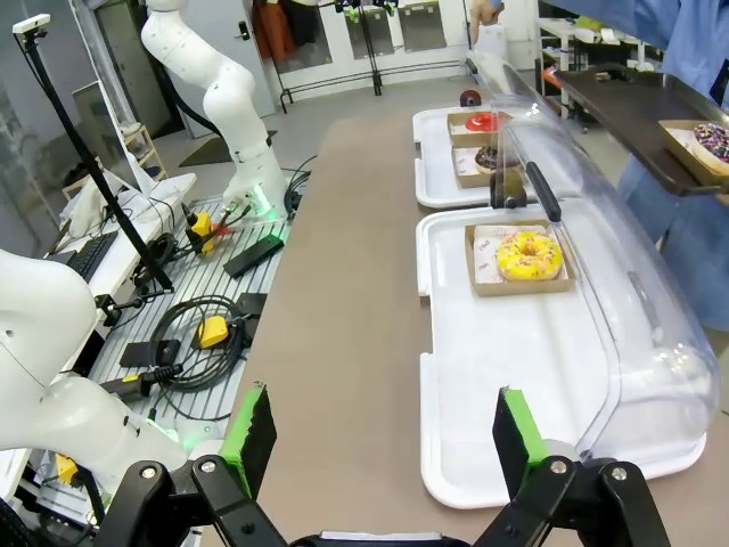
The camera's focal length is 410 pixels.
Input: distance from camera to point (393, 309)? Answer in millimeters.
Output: About 564 mm from the camera.
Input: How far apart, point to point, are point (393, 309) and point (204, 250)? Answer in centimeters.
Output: Somewhere around 67.5 cm.
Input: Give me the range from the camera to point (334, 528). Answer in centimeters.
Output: The camera is 36.2 cm from point (334, 528).
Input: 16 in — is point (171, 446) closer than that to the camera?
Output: No
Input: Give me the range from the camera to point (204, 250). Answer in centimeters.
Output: Approximately 103.7 cm.
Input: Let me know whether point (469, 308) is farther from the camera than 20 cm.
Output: Yes
